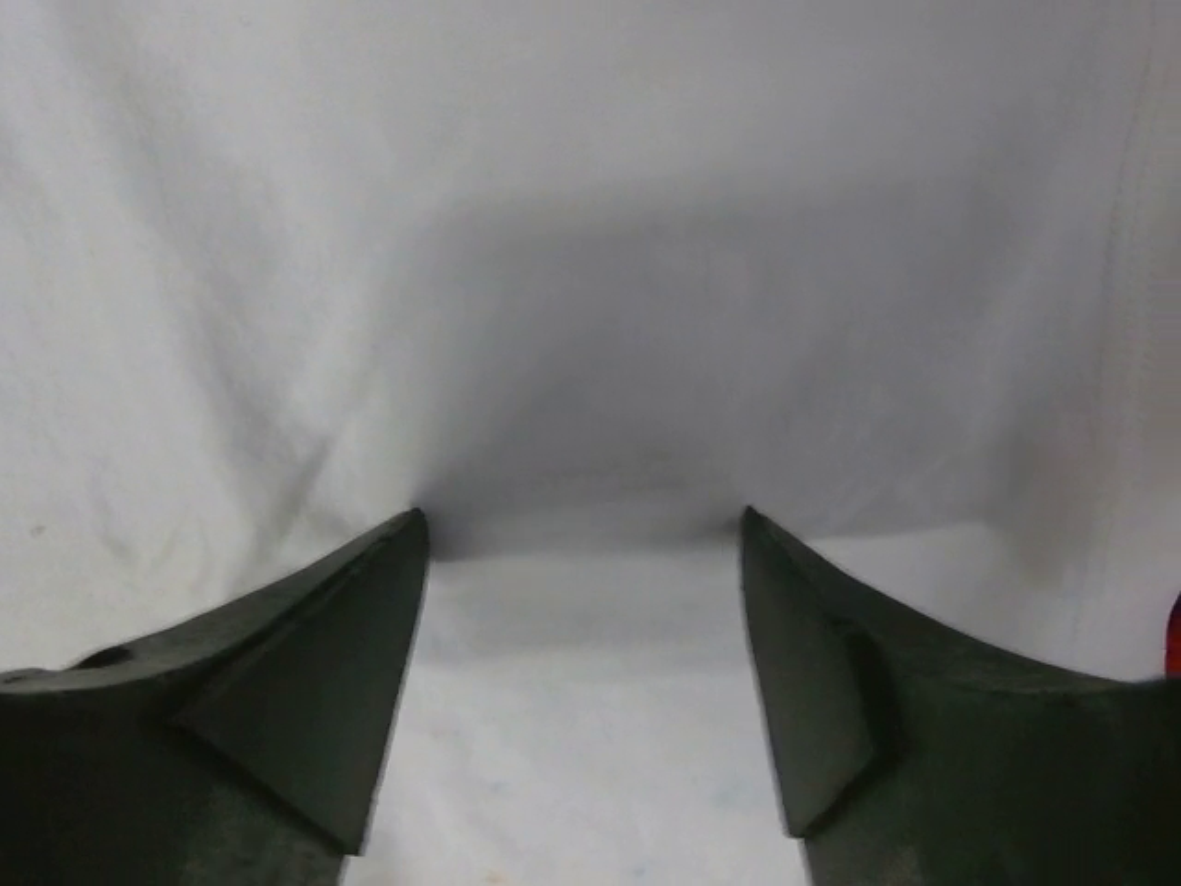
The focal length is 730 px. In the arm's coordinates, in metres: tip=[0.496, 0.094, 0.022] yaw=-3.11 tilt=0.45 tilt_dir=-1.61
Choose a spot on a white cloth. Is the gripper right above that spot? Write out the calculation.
White cloth: at (572, 277)
Going straight down, the gripper lands at: (580, 525)
Error right in the picture ~ 0.000 m
Error up in the picture ~ 0.052 m
Picture right, in the arm's axes = (cos(yaw), sin(yaw)) = (cos(-3.11), sin(-3.11)) = (-1.000, -0.032)
Picture up, in the arm's axes = (-sin(yaw), cos(yaw)) = (0.032, -1.000)
Move = error right * picture right + error up * picture up = 0.000 * (-1.000, -0.032) + 0.052 * (0.032, -1.000) = (0.002, -0.052) m
New position = tip + move = (0.496, 0.094) + (0.002, -0.052) = (0.498, 0.042) m
Length of the move = sqrt(0.002**2 + (-0.052)**2) = 0.052 m
Lined up (within 0.02 m)? 0.052 >= 0.02, so no
